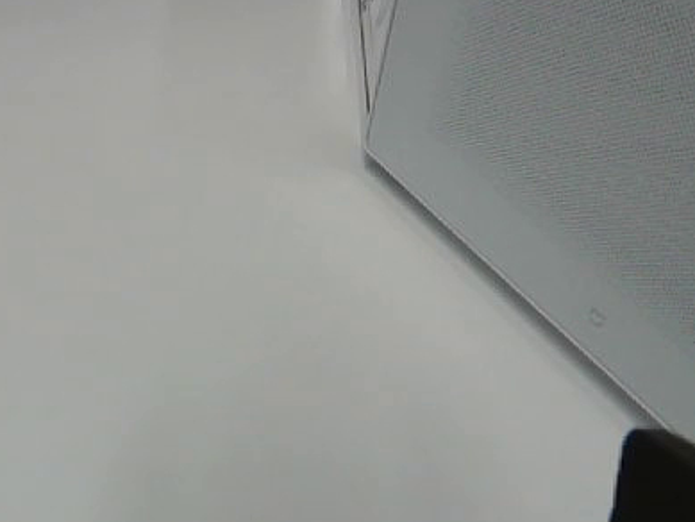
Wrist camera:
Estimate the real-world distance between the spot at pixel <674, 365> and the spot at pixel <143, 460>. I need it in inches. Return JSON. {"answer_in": 9.3}
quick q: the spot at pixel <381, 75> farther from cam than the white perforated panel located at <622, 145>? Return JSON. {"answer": true}
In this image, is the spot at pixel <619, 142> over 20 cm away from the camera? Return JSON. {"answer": true}
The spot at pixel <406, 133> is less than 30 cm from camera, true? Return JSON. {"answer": false}
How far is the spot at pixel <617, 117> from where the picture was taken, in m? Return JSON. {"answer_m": 0.380}
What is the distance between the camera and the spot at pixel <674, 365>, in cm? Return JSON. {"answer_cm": 40.7}
